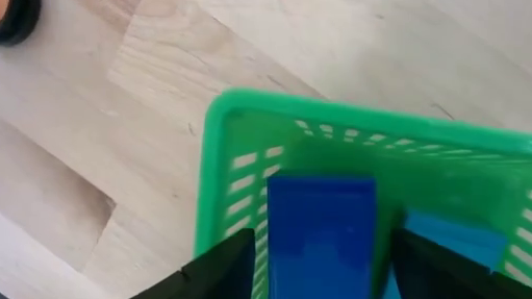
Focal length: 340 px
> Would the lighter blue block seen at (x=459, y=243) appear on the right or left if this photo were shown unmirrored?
right
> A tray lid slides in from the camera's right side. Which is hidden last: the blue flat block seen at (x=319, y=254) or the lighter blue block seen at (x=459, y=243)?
the blue flat block
